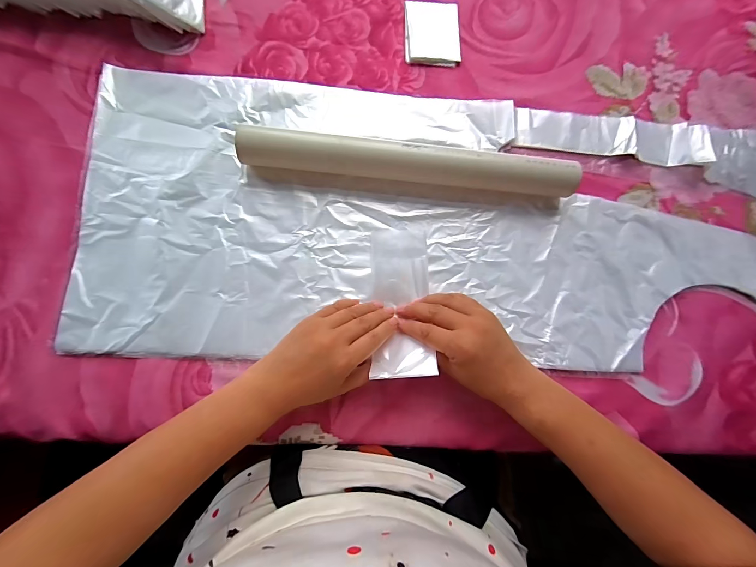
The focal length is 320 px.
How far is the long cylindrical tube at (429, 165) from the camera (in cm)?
34.3
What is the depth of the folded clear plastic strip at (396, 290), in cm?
32.9
